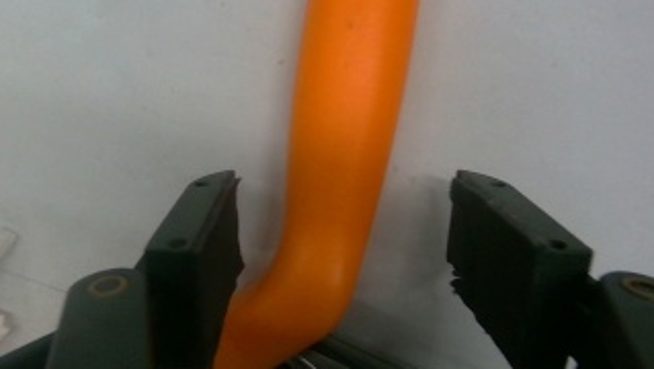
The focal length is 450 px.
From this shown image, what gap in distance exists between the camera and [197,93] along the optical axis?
0.364 feet

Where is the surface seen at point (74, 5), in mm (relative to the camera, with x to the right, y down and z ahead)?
(-64, -46, 109)

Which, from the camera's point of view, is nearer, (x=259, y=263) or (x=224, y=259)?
(x=224, y=259)

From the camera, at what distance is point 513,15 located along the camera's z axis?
0.113m

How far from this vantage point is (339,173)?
0.317 feet

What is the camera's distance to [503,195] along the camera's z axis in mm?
83

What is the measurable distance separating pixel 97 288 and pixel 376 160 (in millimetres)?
61

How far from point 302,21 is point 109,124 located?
0.055 meters

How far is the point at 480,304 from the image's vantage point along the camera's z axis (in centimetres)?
8.4

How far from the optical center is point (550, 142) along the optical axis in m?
0.115

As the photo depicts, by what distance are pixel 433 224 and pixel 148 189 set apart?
7.3 centimetres

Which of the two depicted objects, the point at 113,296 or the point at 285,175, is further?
the point at 285,175

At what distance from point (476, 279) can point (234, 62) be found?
7.5 cm

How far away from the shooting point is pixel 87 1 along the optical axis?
0.109 meters

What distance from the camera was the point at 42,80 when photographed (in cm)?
10.9

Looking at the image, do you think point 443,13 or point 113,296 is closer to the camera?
point 113,296

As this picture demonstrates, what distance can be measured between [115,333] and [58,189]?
74mm

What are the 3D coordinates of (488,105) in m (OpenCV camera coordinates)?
(0.041, -0.020, 0.114)

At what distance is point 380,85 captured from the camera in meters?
0.097

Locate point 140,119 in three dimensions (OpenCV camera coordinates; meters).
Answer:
(-0.047, -0.016, 0.111)
